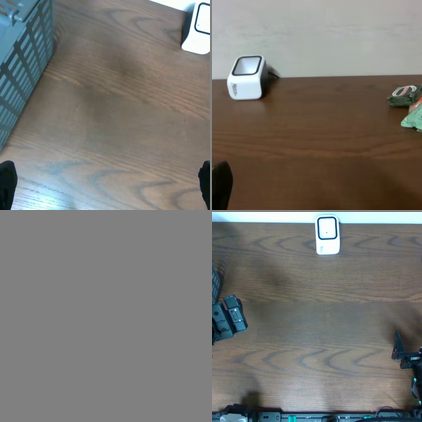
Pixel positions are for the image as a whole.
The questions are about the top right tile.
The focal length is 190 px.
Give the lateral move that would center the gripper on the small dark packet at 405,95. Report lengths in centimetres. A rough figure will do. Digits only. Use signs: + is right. 18
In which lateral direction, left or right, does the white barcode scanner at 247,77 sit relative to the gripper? left
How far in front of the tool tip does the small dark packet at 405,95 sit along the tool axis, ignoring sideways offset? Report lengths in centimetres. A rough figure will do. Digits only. 32
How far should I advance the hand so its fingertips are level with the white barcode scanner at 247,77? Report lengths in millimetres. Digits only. 390
